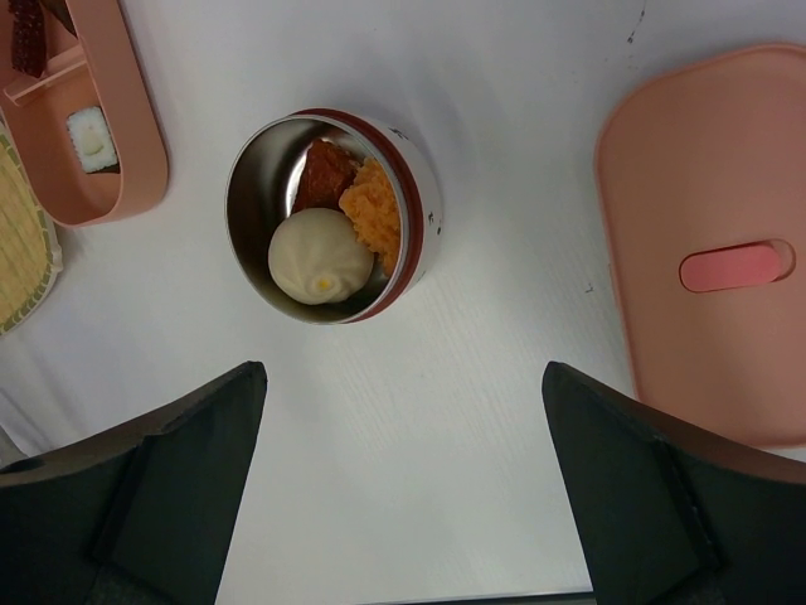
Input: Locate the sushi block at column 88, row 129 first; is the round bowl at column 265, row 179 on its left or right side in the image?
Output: right
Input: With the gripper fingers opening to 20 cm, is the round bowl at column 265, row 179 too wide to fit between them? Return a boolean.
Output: False
